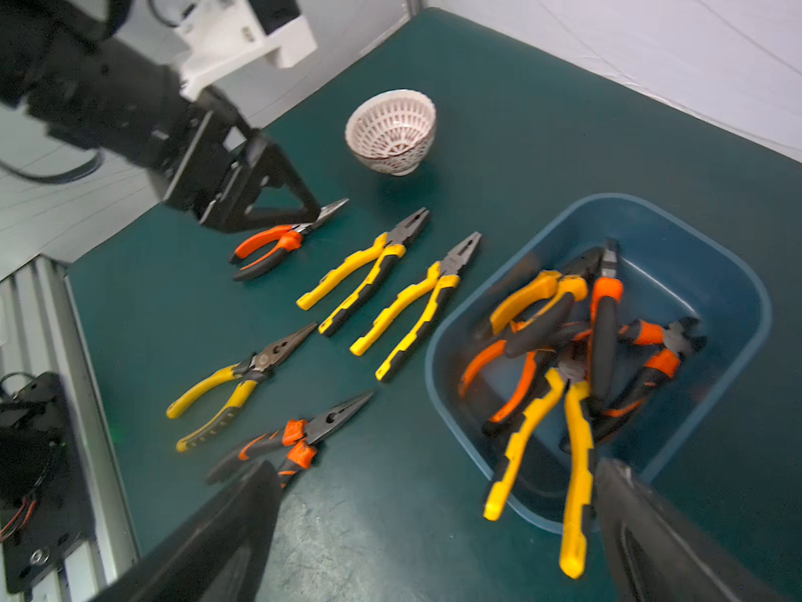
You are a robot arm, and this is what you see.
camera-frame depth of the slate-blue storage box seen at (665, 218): 298 mm.
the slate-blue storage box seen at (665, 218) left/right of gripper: Right.
